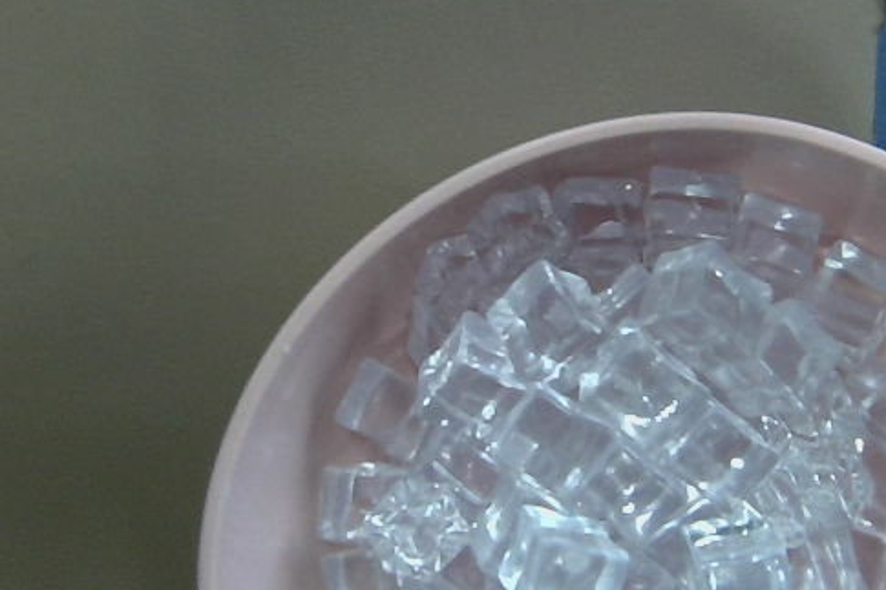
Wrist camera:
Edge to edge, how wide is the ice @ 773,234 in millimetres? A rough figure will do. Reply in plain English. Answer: Around 21 millimetres across.
